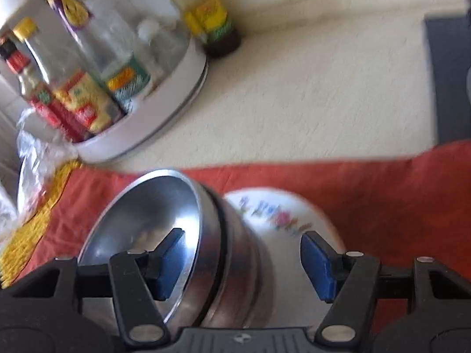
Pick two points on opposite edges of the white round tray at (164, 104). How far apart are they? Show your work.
True size ≈ 25.7 cm
Opposite edges: (89, 163), (206, 59)
Apparent size = √((206 - 89)² + (163 - 59)²) = 157 px
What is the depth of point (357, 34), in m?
0.416
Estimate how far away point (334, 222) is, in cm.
24.9
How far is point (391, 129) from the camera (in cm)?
28.7
